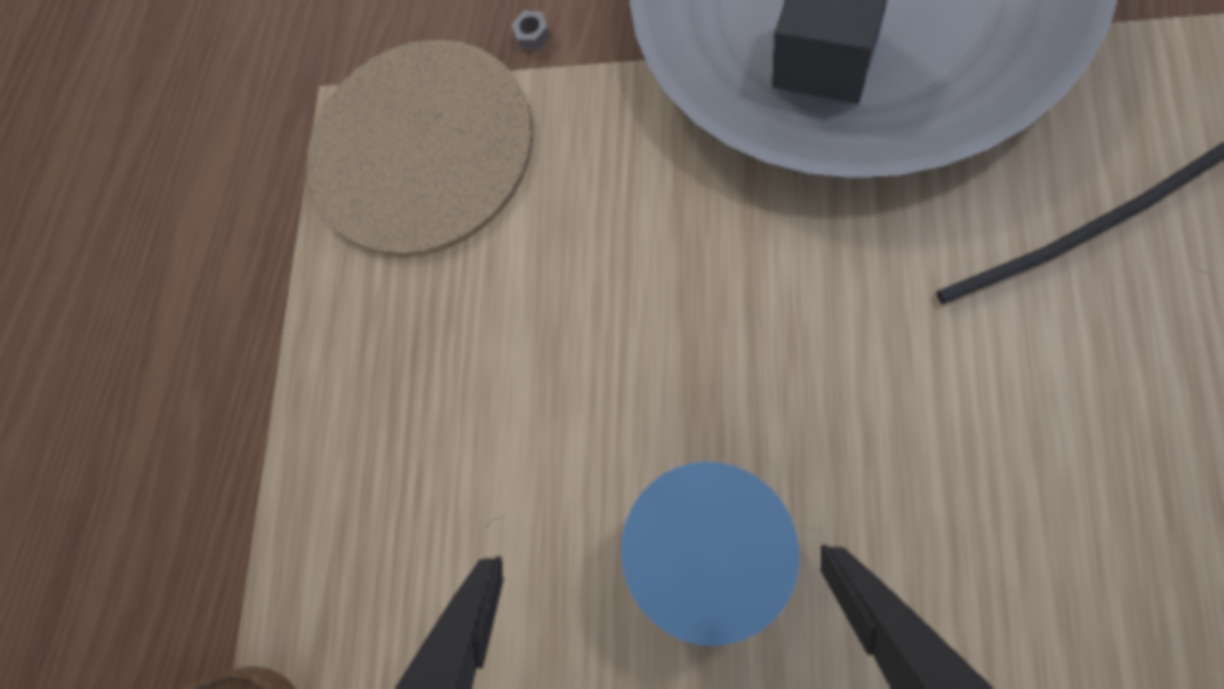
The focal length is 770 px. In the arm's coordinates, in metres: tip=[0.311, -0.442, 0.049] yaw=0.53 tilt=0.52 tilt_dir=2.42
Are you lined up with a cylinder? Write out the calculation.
Cylinder: at (710, 554)
Spot straight below the gripper: (686, 560)
Gap right in the picture ≈ 0.007 m
Gap up in the picture ≈ 0.002 m
Picture right, in the arm's axes = (cos(yaw), sin(yaw)) = (cos(0.53), sin(0.53)) = (0.863, 0.506)
Picture up, in the arm's axes = (-sin(yaw), cos(yaw)) = (-0.506, 0.863)
Move = gap right × picture right + gap up × picture up = 0.007 × (0.863, 0.506) + 0.002 × (-0.506, 0.863) = (0.005, 0.005) m
Goal = tip + move = (0.311, -0.442) + (0.005, 0.005) = (0.316, -0.437) m
Distance to move = √(0.005² + 0.005²) = 0.007 m
Lined up (within 0.02 m)? 0.007 < 0.02, so yes
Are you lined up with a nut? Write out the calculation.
Nut: at (526, 23)
Spot straight below the gripper: (686, 560)
Gap right in the picture ≈ -0.055 m
Gap up in the picture ≈ 0.209 m
Picture right, in the arm's axes = (cos(yaw), sin(yaw)) = (cos(0.53), sin(0.53)) = (0.863, 0.506)
Picture up, in the arm's axes = (-sin(yaw), cos(yaw)) = (-0.506, 0.863)
Move = gap right × picture right + gap up × picture up = -0.055 × (0.863, 0.506) + 0.209 × (-0.506, 0.863) = (-0.153, 0.153) m
Goal = tip + move = (0.311, -0.442) + (-0.153, 0.153) = (0.158, -0.289) m
Distance to move = √((-0.153)² + 0.153²) = 0.216 m
Lined up (within 0.02 m)? 0.216 ≥ 0.02, so no
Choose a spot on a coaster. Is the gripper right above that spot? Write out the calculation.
Coaster: at (419, 148)
Spot straight below the gripper: (686, 560)
Gap right in the picture ≈ -0.098 m
Gap up in the picture ≈ 0.158 m
Picture right, in the arm's axes = (cos(yaw), sin(yaw)) = (cos(0.53), sin(0.53)) = (0.863, 0.506)
Picture up, in the arm's axes = (-sin(yaw), cos(yaw)) = (-0.506, 0.863)
Move = gap right × picture right + gap up × picture up = -0.098 × (0.863, 0.506) + 0.158 × (-0.506, 0.863) = (-0.165, 0.087) m
Goal = tip + move = (0.311, -0.442) + (-0.165, 0.087) = (0.146, -0.355) m
Distance to move = √((-0.165)² + 0.087²) = 0.187 m
Lined up (within 0.02 m)? 0.187 ≥ 0.02, so no
